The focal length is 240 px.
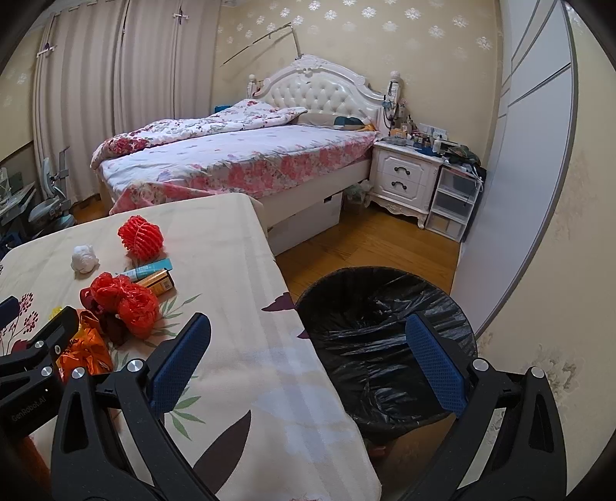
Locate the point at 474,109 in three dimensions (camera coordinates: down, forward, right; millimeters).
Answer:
(-1159, 1357, 1378)

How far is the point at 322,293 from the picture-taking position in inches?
14.74

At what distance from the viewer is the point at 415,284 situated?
38.2 centimetres

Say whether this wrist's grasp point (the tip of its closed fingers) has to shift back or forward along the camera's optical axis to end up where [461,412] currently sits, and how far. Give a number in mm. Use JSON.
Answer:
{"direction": "back", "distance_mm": 79}

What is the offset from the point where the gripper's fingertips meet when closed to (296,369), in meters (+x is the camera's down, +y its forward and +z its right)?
(0.060, 0.045, -0.011)

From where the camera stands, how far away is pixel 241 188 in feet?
2.789

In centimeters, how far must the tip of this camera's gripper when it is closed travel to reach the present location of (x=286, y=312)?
10.0

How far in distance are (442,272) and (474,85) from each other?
1596 millimetres

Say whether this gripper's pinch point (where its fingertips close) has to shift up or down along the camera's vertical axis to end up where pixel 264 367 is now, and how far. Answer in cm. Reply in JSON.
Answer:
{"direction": "down", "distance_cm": 5.9}

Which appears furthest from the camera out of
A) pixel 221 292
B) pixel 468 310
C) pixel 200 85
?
pixel 200 85

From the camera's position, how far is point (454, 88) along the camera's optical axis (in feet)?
4.508

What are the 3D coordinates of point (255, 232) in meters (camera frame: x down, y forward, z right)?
(-0.024, 0.340, -0.079)

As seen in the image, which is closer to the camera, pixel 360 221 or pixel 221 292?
pixel 221 292

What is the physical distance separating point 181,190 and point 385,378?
2.264 feet

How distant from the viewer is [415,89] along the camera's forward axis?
158.0cm

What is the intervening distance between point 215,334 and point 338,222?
1545 mm

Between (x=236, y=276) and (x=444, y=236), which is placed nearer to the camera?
(x=236, y=276)

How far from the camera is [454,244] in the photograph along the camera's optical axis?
1.563 meters

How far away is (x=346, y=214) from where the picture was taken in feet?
5.913

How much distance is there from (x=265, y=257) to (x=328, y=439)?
0.714 feet

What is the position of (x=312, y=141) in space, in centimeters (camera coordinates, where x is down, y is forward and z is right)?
(-59.0, 121.3, 2.1)

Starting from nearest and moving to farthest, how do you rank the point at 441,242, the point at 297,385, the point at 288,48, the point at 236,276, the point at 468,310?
the point at 297,385 → the point at 236,276 → the point at 468,310 → the point at 441,242 → the point at 288,48

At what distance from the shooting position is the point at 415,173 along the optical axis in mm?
1552

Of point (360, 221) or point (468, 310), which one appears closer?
point (468, 310)

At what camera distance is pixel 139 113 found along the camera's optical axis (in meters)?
1.915

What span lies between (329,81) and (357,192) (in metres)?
1.275

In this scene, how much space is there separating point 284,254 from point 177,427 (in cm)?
124.5
